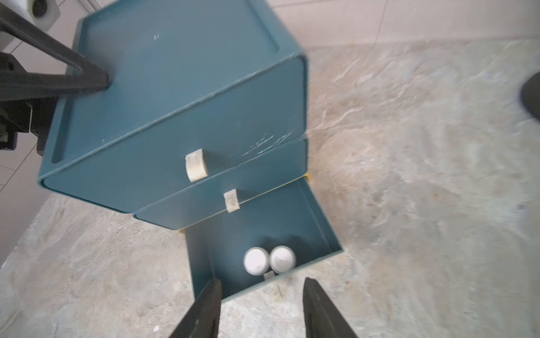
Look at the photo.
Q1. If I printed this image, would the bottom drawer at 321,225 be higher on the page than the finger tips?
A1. Yes.

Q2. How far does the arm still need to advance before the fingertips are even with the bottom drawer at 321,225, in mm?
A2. 156 mm or so.

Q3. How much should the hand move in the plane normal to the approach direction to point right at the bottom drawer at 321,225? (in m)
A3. Move 0.08 m to the right and 0.10 m down.

